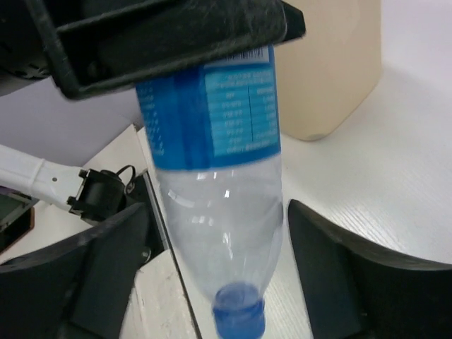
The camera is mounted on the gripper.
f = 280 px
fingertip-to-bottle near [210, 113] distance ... 6 centimeters
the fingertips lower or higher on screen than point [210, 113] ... lower
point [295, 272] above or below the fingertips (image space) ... below
